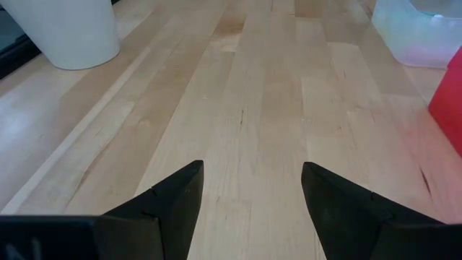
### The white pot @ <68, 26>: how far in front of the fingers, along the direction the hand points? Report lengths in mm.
Approx. 203 mm.

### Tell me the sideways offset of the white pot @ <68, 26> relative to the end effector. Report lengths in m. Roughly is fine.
Left: 0.21 m.

